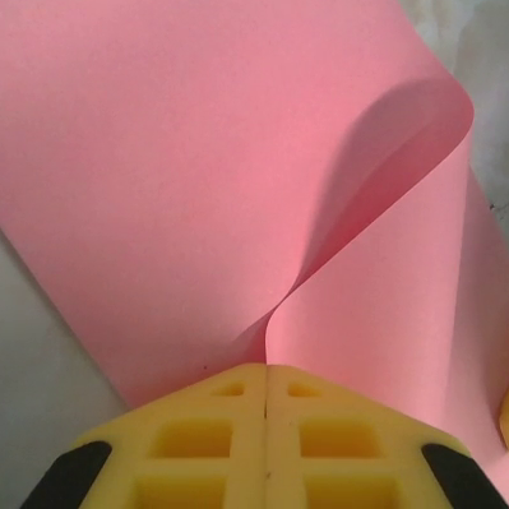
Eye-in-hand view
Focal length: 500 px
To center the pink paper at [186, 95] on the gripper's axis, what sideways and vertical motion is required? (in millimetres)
Left by 15 mm; up by 50 mm.
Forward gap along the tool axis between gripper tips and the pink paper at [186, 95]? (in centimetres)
2.2 cm.
